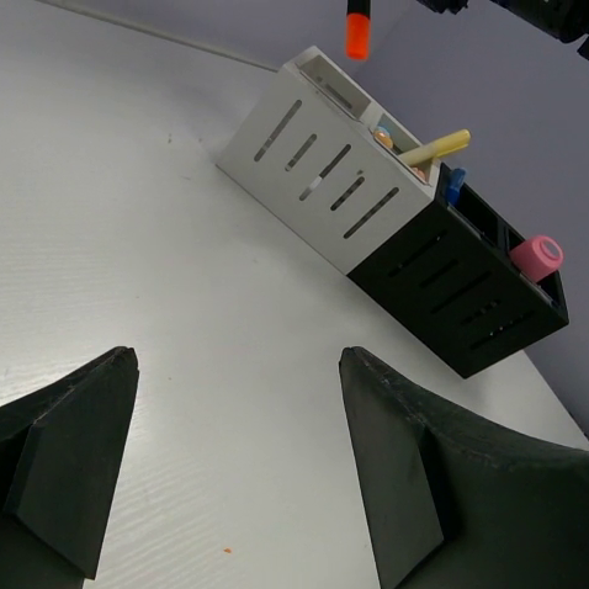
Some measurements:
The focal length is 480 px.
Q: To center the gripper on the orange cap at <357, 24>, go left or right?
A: Right.
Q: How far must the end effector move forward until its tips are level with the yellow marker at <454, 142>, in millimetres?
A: 358 millimetres.
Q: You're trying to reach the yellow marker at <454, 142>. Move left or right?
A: Right.
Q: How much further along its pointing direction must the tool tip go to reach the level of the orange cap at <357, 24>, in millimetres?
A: 369 millimetres.
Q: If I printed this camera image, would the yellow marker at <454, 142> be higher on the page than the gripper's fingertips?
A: Yes.
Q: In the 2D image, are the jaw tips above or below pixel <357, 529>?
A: Above.
